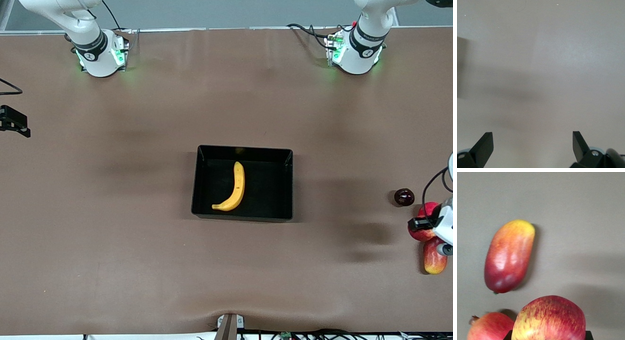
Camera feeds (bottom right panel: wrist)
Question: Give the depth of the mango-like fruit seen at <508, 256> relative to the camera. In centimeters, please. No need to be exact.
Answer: 25 cm

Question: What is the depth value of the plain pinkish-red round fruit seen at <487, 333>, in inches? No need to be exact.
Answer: 10 in

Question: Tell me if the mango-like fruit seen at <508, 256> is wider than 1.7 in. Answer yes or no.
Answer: yes

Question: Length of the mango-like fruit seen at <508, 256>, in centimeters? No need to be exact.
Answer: 12 cm

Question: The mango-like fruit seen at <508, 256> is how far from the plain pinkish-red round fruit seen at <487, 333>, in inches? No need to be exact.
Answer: 5 in

